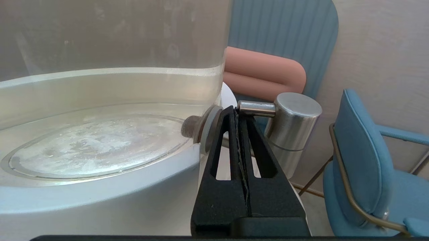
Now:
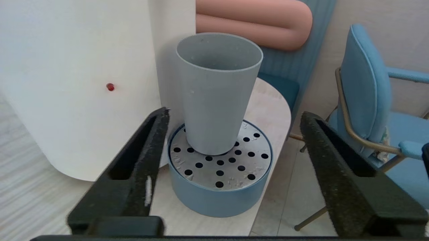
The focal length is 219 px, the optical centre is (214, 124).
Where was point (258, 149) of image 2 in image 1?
out of view
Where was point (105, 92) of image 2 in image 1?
out of view
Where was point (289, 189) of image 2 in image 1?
out of view
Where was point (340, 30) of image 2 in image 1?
[332, 88]
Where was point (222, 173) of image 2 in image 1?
out of view
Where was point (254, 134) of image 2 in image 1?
out of view
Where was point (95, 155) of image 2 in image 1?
out of view
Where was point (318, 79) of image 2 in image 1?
[312, 131]
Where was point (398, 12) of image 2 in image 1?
[384, 77]
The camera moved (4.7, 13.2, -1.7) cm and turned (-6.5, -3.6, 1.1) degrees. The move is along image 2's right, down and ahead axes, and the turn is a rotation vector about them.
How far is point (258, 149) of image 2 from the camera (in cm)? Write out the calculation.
In image 1: out of view, so can't triangulate
Depth by eye ≈ 26.5 cm
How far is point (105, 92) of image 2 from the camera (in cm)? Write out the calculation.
In image 1: out of view, so can't triangulate
Depth by eye ≈ 18.6 cm
